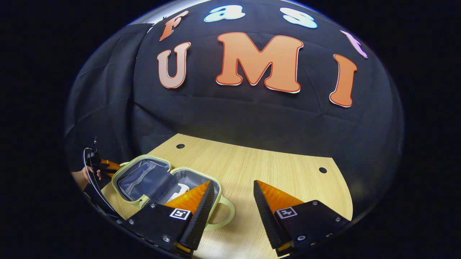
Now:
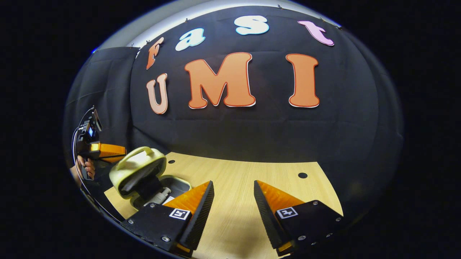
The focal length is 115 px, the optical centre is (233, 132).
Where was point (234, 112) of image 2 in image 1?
[272, 96]
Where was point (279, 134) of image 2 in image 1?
[311, 127]
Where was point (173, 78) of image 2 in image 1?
[198, 49]
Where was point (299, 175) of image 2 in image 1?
[319, 169]
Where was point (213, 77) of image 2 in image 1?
[255, 53]
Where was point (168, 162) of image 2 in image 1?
[175, 146]
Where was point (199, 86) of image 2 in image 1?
[235, 60]
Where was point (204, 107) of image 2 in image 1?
[237, 84]
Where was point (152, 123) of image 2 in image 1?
[160, 100]
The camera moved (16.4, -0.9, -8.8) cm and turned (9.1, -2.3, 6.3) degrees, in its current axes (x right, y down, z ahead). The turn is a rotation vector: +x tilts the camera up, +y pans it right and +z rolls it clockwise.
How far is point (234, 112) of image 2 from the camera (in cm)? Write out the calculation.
Same point in image 1: (272, 96)
Lens distortion: too large to triangulate
Estimated depth ≈ 54.0 cm
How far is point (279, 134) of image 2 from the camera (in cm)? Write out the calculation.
Same point in image 1: (311, 127)
Lens distortion: too large to triangulate
Estimated depth ≈ 53.2 cm
